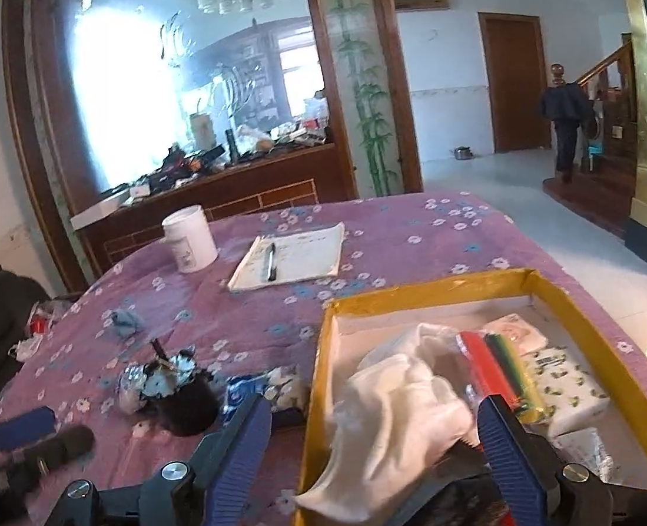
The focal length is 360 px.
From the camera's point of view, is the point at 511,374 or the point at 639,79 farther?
the point at 639,79

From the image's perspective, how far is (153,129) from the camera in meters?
1.440

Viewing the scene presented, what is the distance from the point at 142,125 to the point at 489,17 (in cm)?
450.0

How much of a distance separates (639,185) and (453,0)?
363.6 cm

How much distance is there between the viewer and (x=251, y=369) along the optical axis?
14.16 inches

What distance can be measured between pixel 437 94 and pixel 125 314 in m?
4.607

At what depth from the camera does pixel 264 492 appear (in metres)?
0.227

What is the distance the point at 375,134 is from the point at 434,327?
1250 millimetres

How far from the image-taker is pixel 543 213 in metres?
2.412

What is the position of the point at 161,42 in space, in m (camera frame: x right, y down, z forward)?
(-0.726, -0.962, 1.240)

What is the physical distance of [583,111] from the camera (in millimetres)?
2193

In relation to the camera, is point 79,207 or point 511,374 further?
point 79,207

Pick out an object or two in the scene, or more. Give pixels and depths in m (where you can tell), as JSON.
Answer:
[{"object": "yellow box", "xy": [314, 367]}, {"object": "tablecloth", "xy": [238, 320], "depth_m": 0.463}]

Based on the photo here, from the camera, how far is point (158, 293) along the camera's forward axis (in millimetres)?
627

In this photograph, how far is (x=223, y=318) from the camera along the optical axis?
1.573 ft

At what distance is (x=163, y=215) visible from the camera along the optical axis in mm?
1347

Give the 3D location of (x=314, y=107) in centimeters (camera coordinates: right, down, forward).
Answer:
(-4.9, -60.9, 132.8)

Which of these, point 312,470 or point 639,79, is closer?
point 312,470
